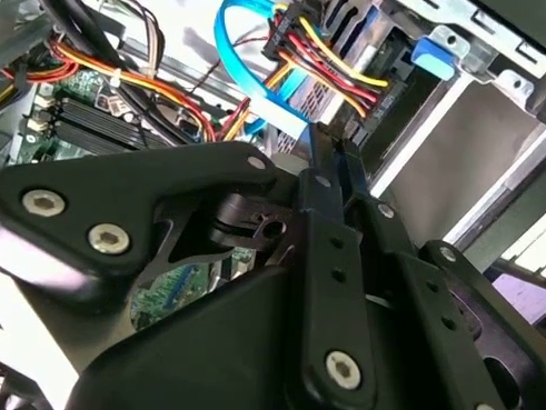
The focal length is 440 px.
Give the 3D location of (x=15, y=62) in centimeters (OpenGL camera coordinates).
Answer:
(-15.4, 8.5, -26.4)

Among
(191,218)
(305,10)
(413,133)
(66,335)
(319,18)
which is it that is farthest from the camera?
(319,18)

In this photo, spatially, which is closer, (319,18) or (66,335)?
(66,335)

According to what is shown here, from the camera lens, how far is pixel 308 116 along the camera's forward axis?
0.213 m

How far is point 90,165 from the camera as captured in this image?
8.5cm

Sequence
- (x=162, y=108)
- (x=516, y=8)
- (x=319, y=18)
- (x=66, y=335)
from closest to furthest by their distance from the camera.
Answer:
(x=66, y=335) < (x=516, y=8) < (x=319, y=18) < (x=162, y=108)

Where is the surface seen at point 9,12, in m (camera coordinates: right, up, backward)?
(-0.130, 0.095, -0.218)

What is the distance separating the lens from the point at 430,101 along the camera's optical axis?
0.180 meters

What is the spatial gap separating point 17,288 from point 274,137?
0.202 meters

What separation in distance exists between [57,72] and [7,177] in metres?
0.236

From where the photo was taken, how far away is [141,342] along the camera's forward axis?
6.5 cm

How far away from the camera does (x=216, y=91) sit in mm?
332

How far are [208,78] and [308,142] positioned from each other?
20.3cm

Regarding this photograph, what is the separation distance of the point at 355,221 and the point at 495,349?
4.7cm

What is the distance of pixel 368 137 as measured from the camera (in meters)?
0.188

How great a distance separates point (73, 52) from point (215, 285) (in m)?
0.185

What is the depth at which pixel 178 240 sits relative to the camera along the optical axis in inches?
4.20

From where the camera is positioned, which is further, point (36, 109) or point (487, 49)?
point (36, 109)

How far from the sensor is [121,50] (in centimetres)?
30.9

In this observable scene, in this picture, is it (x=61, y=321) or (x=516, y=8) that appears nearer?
(x=61, y=321)

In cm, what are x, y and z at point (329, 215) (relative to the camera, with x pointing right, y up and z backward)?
(1.4, -0.2, -10.8)

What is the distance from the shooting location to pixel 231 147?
115 millimetres

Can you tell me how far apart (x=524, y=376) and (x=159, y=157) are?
91mm
